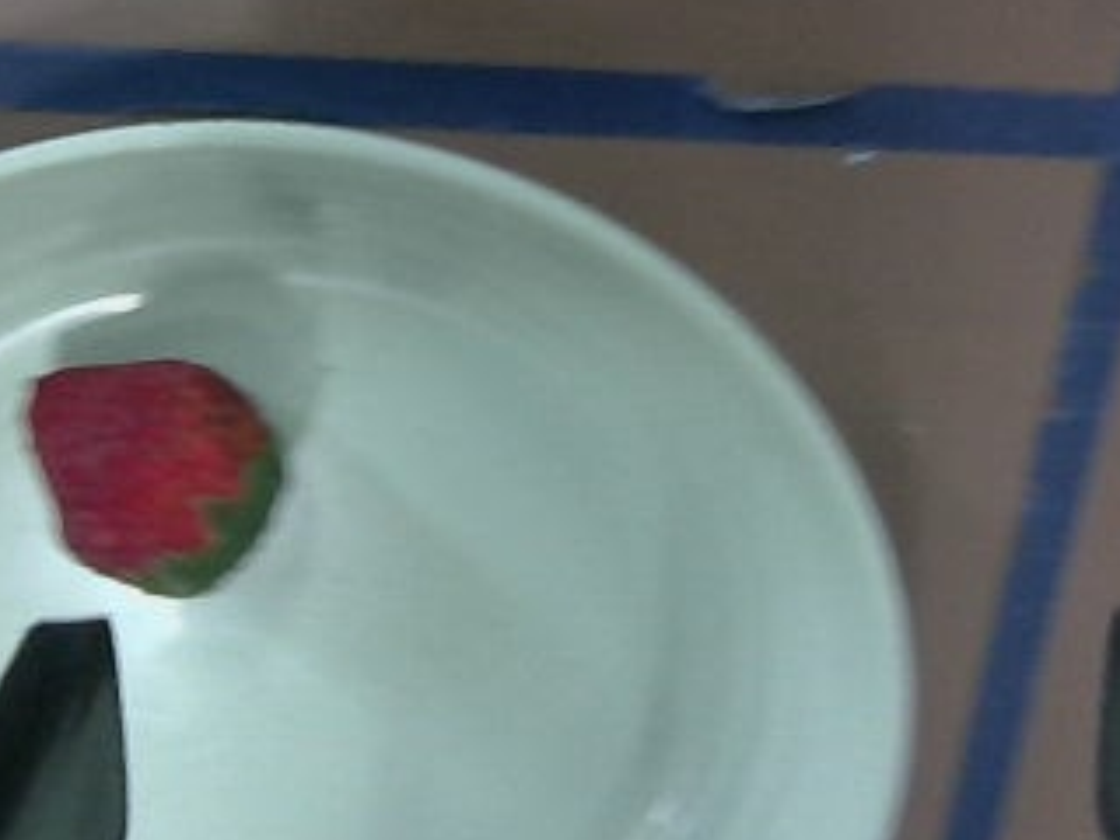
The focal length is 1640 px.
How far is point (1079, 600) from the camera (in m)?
0.246
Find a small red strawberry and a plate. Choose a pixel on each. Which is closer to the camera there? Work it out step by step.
Small red strawberry: pixel (162, 467), depth ≈ 22.7 cm
Plate: pixel (519, 757), depth ≈ 25.5 cm
Comparison: 22.7 < 25.5
Closer: small red strawberry
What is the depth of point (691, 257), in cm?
22.5
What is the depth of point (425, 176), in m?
0.209
